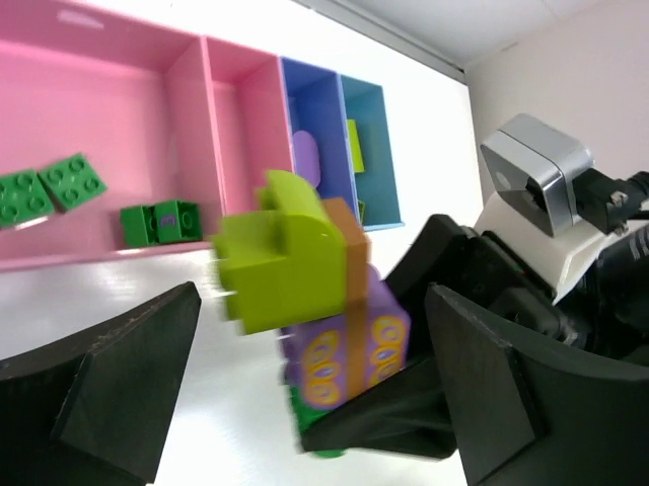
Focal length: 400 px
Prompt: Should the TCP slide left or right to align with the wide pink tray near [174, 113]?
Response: left

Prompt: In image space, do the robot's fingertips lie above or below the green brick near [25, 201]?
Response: below

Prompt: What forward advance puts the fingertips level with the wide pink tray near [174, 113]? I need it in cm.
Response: 23.0 centimetres

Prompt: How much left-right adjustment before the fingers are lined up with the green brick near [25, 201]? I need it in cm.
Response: left: 19.4 centimetres

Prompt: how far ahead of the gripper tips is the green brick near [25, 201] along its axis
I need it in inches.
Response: 4.3 inches

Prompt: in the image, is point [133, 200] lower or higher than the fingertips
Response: higher

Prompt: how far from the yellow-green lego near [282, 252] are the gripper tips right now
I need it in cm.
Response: 2.7 centimetres

